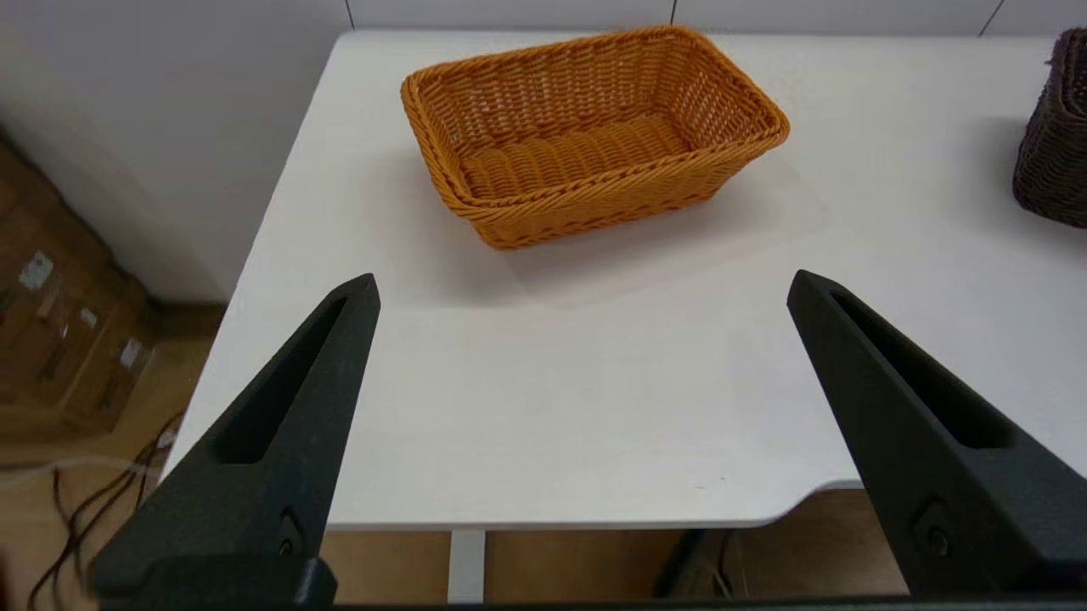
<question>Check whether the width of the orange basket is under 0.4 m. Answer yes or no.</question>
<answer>Yes.</answer>
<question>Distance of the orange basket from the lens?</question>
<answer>~0.561 m.</answer>
